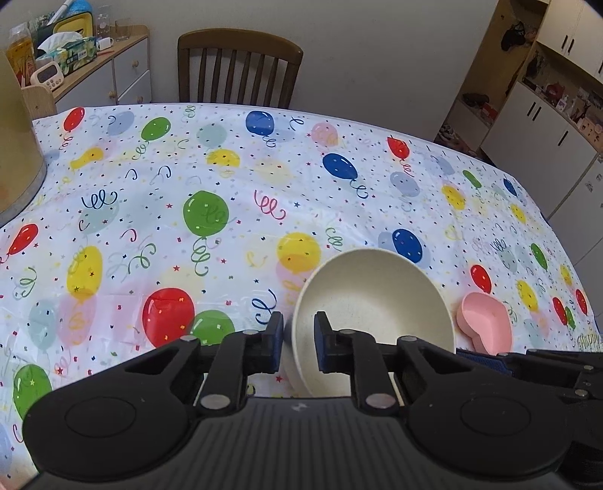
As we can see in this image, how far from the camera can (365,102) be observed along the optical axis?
3.374 ft

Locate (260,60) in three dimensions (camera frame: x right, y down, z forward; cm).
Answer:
(-12.6, -64.5, 79.2)

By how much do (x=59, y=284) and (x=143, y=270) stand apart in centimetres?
8.5

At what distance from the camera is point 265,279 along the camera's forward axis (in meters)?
0.222

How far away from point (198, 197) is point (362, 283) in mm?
175

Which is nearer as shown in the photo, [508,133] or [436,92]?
[436,92]

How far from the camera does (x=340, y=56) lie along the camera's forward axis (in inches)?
33.94

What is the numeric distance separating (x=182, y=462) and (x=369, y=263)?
0.162 m

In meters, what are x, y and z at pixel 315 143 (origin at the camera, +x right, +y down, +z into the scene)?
(0.023, -0.144, 0.360)

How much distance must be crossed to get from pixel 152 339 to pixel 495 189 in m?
0.572

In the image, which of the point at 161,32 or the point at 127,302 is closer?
the point at 127,302

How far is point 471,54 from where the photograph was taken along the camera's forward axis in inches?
31.83

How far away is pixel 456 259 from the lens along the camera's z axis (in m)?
0.287

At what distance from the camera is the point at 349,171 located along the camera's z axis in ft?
1.114

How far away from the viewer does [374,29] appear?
0.767m

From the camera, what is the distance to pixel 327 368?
10.1cm

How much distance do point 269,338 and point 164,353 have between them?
43mm

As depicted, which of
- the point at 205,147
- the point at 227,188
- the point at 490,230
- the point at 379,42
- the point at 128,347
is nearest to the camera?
the point at 128,347

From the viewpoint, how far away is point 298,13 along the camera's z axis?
0.711m

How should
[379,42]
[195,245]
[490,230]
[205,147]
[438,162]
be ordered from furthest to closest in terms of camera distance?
[379,42]
[438,162]
[490,230]
[205,147]
[195,245]

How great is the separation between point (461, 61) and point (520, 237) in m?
0.984

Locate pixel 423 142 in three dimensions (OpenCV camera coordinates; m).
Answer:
(0.227, -0.197, 0.451)

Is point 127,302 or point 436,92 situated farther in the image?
point 436,92
